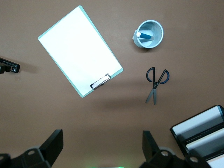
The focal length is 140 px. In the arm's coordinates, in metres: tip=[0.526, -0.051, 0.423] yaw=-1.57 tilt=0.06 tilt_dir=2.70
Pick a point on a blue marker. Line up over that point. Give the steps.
Blue marker: at (146, 36)
Where the gripper would land: (112, 81)
Offset right in the picture ≈ 0.126 m
Offset up in the picture ≈ 0.173 m
Picture right, in the arm's axes = (cos(yaw), sin(yaw)) = (cos(-1.57), sin(-1.57)) = (0.001, -1.000)
Picture up, in the arm's axes = (-sin(yaw), cos(yaw)) = (1.000, 0.001)
Move = offset right × picture right + offset up × picture up = 0.126 × (0.001, -1.000) + 0.173 × (1.000, 0.001) = (0.173, -0.126) m
Goal = tip + move = (0.526, -0.051) + (0.173, -0.126) = (0.699, -0.177) m
Length of the move = √(0.173² + (-0.126)²) = 0.214 m
Lined up before moving (within 0.02 m)? 0.214 ≥ 0.02, so no
